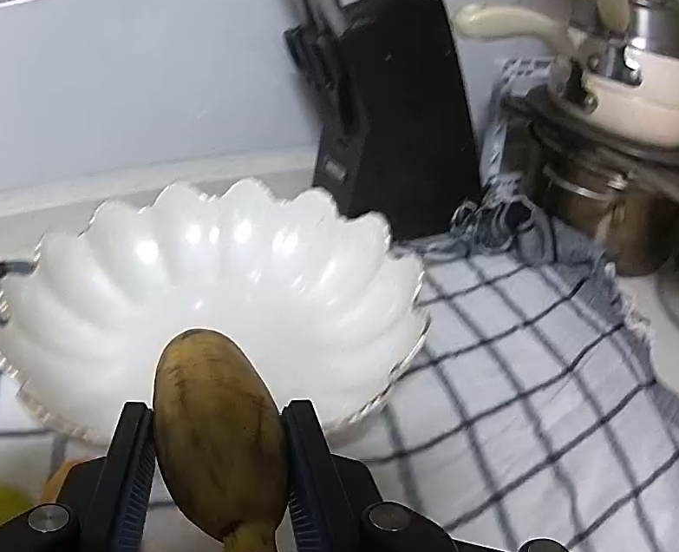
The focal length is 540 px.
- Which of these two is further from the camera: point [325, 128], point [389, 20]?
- Point [325, 128] is further away.
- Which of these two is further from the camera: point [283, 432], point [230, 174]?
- Point [230, 174] is further away.
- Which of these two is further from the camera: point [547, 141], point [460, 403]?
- Point [547, 141] is further away.
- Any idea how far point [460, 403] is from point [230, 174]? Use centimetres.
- About 32.2 cm.
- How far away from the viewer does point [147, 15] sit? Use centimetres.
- 42.0 cm, roughly.
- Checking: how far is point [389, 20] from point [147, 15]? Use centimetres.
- About 21.6 cm.
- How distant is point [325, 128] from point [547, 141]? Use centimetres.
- Estimated: 22.9 cm.
